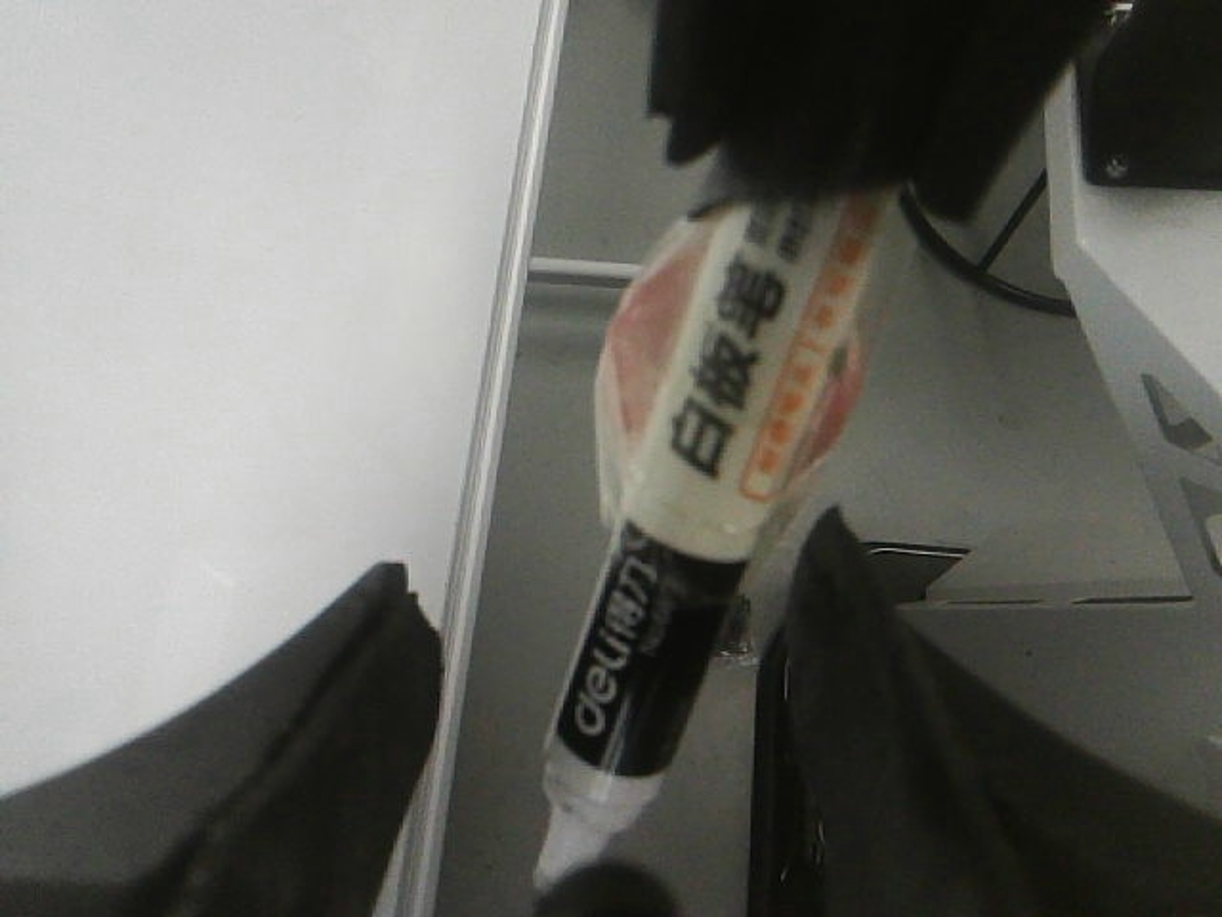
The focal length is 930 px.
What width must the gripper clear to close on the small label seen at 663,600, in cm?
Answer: I'd estimate 1.4 centimetres.
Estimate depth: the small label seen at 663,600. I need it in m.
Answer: Approximately 0.101 metres.
